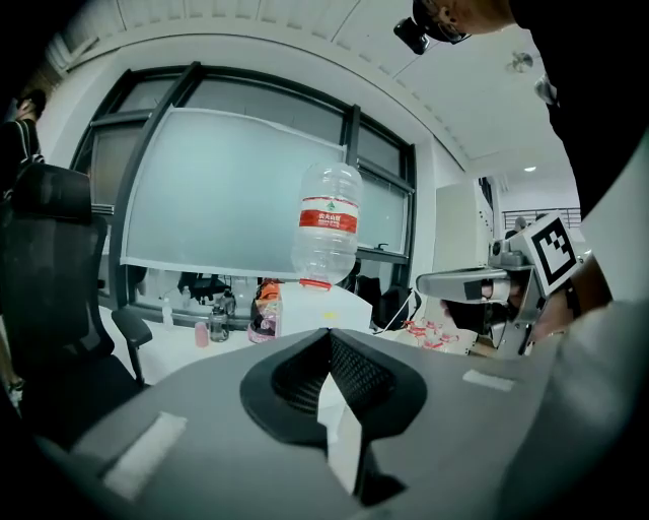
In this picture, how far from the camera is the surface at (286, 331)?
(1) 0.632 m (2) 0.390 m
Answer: 2
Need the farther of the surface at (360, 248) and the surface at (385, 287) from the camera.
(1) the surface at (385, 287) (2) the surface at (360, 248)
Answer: 1
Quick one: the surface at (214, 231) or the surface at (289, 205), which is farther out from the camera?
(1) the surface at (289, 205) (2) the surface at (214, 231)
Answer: 1
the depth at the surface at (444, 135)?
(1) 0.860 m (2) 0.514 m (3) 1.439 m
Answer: 3
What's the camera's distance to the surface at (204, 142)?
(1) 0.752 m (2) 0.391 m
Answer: 1
